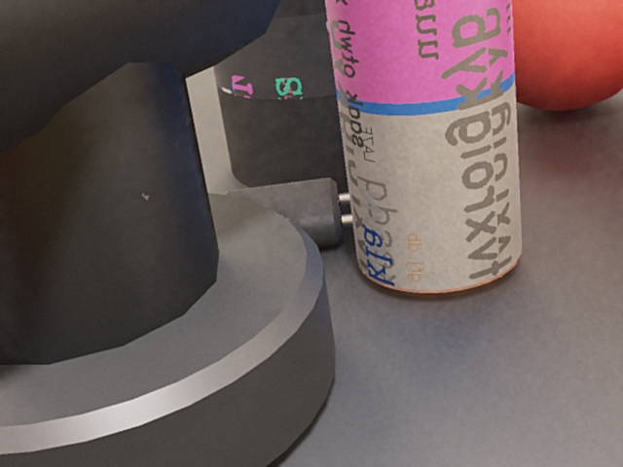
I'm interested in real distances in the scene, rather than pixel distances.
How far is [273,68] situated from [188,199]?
13.8cm

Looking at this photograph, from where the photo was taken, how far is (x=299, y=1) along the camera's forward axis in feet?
1.142

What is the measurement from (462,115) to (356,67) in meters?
0.032

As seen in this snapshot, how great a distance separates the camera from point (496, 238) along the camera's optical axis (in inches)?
11.41

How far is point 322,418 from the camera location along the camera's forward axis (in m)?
0.250

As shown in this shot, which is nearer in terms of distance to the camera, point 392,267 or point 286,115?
point 392,267

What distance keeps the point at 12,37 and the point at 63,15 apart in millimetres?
12

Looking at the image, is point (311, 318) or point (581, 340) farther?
point (581, 340)

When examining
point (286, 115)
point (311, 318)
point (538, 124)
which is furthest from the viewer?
point (538, 124)

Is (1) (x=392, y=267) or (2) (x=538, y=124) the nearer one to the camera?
(1) (x=392, y=267)

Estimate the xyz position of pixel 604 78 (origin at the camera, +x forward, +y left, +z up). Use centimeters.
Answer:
(39.8, -12.1, 6.4)

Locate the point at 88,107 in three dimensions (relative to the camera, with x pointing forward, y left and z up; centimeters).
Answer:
(20.6, 4.8, 2.7)

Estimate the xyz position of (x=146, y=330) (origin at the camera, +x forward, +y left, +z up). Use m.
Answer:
(0.231, 0.039, -0.023)

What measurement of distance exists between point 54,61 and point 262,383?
0.086 m

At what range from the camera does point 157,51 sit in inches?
8.48

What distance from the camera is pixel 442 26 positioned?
25.7 centimetres

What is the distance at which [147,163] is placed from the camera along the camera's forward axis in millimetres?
219

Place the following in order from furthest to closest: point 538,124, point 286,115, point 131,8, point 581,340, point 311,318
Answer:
point 538,124
point 286,115
point 581,340
point 311,318
point 131,8

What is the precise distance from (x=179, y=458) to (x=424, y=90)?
0.119 metres

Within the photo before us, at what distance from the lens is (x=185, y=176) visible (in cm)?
23.4

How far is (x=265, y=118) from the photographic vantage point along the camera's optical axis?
37.3cm

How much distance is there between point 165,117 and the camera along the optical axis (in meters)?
0.224

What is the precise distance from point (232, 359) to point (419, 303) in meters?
0.094
